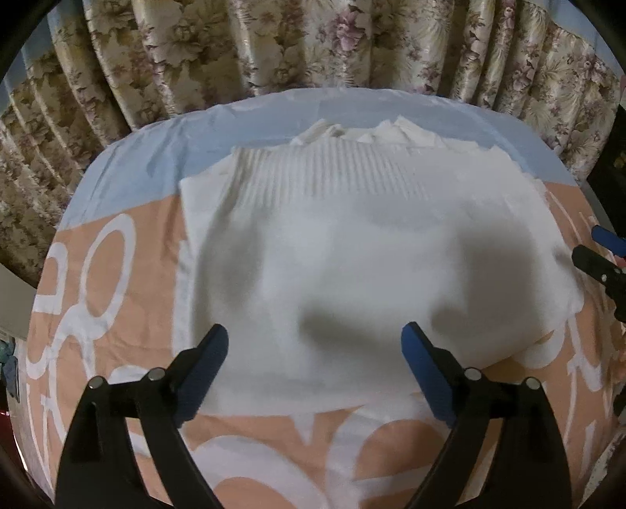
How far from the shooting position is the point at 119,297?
18.0cm

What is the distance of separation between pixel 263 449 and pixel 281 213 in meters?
0.185

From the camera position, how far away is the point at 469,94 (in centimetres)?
44.8

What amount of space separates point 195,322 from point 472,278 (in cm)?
22.0

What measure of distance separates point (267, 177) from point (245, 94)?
20.03 inches

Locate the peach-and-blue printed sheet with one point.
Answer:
(102, 282)

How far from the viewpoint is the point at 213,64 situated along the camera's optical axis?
1.437 ft

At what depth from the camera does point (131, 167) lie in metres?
0.276

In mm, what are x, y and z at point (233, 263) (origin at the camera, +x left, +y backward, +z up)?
(60, -174, -5)

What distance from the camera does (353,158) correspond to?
218 millimetres

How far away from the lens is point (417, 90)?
0.476 meters

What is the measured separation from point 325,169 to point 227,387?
7.65 inches

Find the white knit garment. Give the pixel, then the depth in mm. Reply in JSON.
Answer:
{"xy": [351, 251], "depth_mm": 178}

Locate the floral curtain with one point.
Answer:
[274,47]

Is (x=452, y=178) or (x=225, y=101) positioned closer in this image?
(x=452, y=178)

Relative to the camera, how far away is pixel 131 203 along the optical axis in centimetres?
24.1

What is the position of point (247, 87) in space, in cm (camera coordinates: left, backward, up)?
(17.1, -49.8, 44.4)

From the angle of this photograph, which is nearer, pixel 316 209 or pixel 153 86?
pixel 316 209

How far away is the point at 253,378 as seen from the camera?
0.143 meters

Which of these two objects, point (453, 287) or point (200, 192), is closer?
point (453, 287)
